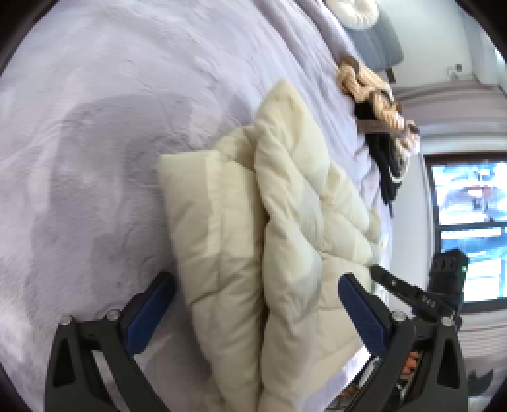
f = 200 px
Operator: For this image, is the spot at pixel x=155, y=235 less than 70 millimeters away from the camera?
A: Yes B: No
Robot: B: No
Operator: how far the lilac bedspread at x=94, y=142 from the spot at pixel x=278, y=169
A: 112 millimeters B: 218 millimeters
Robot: A: 112 millimeters
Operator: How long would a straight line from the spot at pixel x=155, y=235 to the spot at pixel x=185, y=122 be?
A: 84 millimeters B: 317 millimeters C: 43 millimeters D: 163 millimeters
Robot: A: 84 millimeters
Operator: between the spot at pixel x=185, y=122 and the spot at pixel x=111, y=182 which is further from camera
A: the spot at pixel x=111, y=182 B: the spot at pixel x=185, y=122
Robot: B: the spot at pixel x=185, y=122
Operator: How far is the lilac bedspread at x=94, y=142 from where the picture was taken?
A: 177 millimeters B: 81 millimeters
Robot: B: 81 millimeters
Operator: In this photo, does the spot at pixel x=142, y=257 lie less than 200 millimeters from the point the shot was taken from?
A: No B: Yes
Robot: B: Yes
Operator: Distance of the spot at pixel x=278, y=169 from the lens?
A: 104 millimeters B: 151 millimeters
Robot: A: 104 millimeters
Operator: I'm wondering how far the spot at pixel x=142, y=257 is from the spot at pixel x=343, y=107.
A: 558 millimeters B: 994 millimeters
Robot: A: 558 millimeters
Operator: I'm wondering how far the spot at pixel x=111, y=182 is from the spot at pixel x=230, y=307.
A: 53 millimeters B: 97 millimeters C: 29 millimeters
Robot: B: 97 millimeters
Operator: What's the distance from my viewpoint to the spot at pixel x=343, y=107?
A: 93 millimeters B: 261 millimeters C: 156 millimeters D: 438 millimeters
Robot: D: 438 millimeters
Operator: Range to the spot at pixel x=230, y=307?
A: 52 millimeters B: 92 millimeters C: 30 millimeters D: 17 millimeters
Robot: B: 92 millimeters
